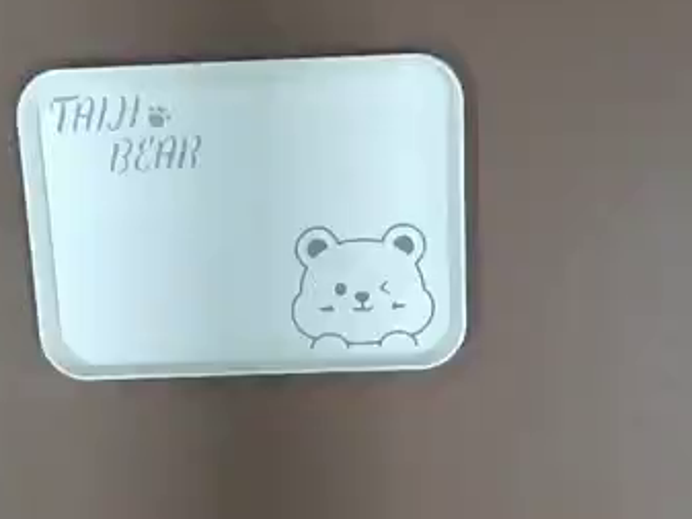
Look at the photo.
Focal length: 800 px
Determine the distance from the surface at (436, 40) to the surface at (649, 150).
16.7 cm.

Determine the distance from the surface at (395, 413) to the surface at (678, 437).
21.1 cm.

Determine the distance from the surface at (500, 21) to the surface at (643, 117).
12.0 cm.

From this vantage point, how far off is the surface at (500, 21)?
54.2 cm.

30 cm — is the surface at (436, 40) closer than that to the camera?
No.

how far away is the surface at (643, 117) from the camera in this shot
55.1 cm.

